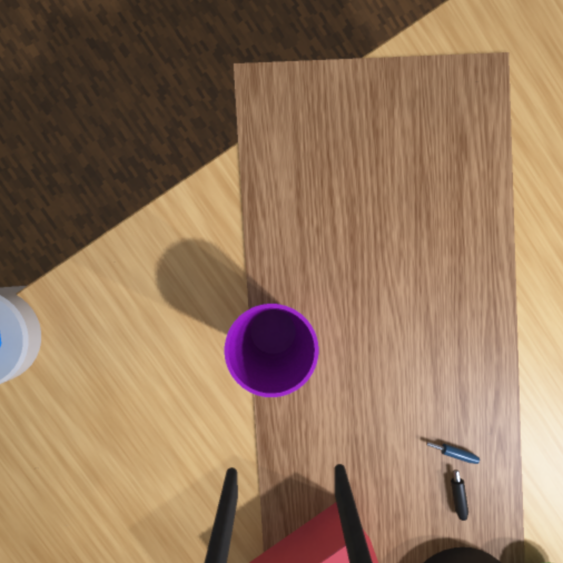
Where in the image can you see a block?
(308, 562)

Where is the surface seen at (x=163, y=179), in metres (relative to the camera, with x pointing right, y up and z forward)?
(-0.335, 0.288, 1.107)

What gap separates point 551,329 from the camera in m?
0.379

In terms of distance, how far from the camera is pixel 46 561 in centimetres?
38.3

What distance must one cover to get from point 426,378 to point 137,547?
1.082 ft

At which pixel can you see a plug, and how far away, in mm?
(456, 453), 370 mm

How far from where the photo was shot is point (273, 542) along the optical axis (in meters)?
0.382

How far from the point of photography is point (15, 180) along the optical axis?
1104mm

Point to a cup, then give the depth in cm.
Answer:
(272,351), 37.1 cm

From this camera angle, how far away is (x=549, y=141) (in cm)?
37.2

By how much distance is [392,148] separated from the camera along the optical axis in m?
0.369

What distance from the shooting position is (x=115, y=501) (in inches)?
15.01

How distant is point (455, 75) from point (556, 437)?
372mm

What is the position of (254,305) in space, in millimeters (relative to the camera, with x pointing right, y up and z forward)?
(-26, -23, 373)

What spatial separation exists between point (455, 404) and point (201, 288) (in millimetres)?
274

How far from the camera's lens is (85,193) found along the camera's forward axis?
1.107m

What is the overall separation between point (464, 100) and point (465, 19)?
7.7 centimetres
